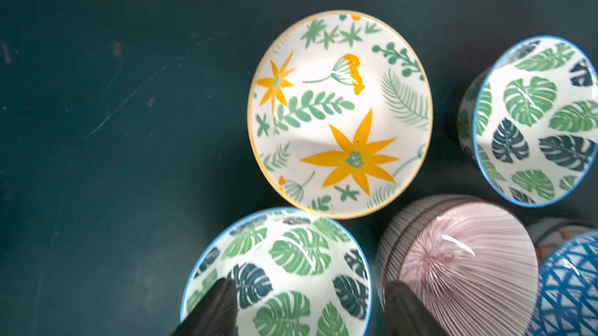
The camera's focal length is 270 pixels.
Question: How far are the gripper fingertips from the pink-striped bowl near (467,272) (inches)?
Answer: Approximately 7.3 inches.

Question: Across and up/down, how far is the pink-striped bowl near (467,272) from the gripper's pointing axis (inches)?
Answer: Right: 5.1 inches / down: 3.9 inches.

